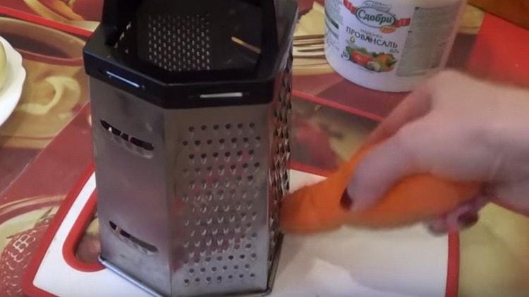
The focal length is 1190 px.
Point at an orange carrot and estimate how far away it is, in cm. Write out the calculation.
Position in the image: (382, 214)
Edge pixels: (281, 211), (477, 192)
Size in the image = √((477 − 281)² + (211 − 192)²) = 197 px
Real size ≈ 15.0 cm
Depth = focal length × real size ÷ size in the image = 1190 × 15.0 ÷ 197 = 90.6 cm
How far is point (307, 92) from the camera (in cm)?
112.9
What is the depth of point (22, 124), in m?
1.07
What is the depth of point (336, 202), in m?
0.91
